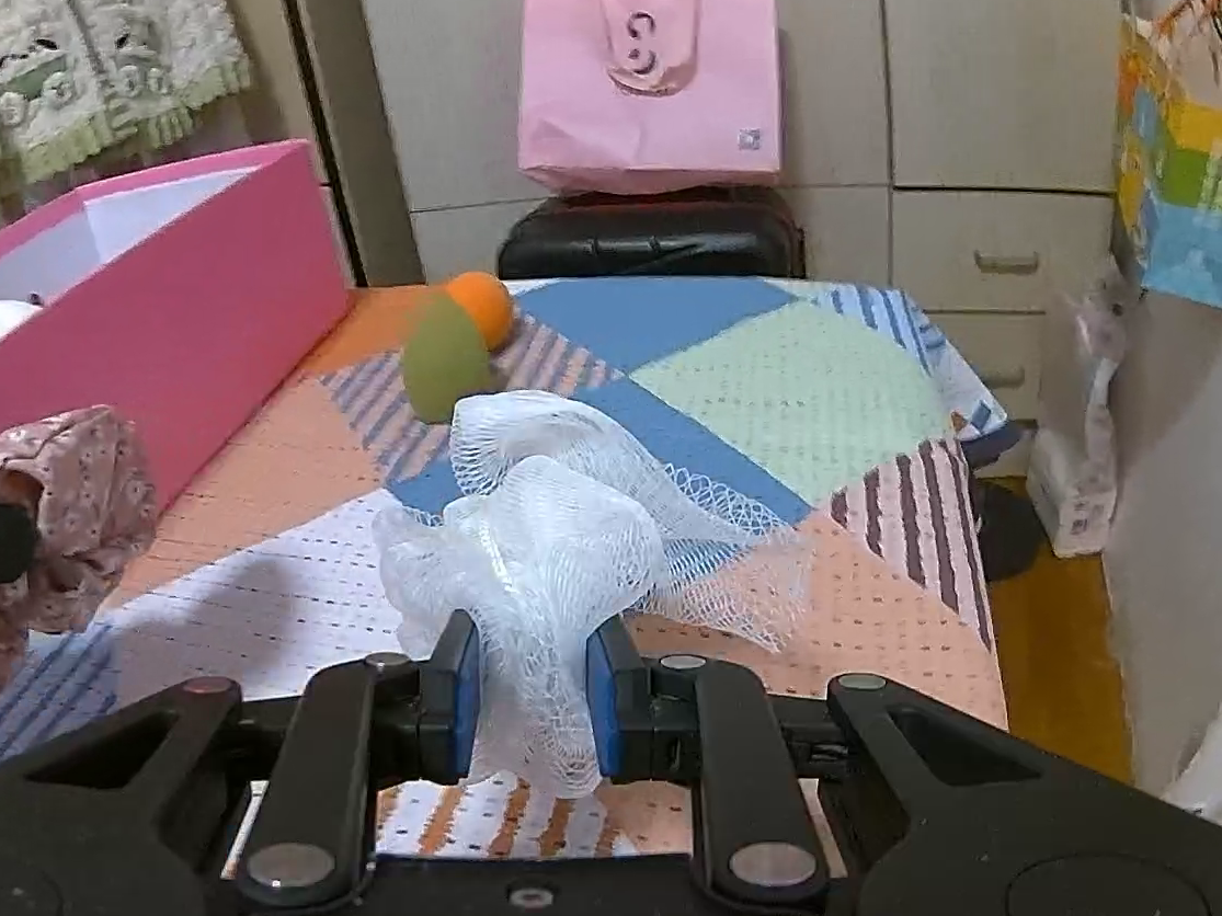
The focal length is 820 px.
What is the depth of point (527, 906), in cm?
5.4
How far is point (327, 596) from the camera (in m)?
0.28
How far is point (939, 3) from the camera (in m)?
0.83
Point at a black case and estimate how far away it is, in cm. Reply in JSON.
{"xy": [734, 227], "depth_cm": 88.6}
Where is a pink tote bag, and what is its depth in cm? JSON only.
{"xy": [649, 78], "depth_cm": 88.4}
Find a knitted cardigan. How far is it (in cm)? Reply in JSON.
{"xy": [58, 9], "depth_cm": 87.6}
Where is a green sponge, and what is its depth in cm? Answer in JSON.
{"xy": [447, 365], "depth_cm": 35.2}
